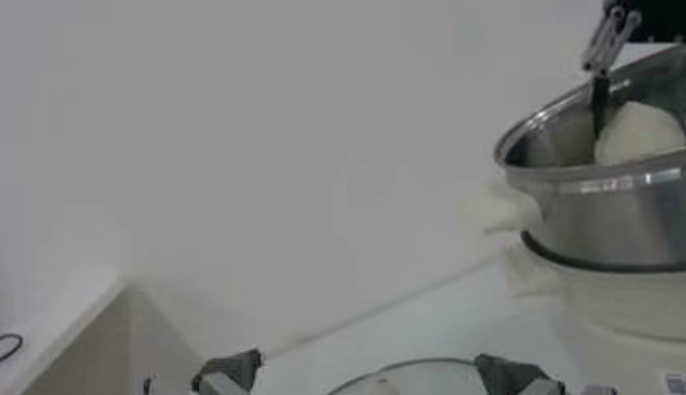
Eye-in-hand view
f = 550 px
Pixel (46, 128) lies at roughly 742 millimeters from the camera.
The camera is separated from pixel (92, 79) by 726 millimeters.
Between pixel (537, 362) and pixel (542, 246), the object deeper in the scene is pixel (537, 362).
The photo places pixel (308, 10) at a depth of 699 millimeters.
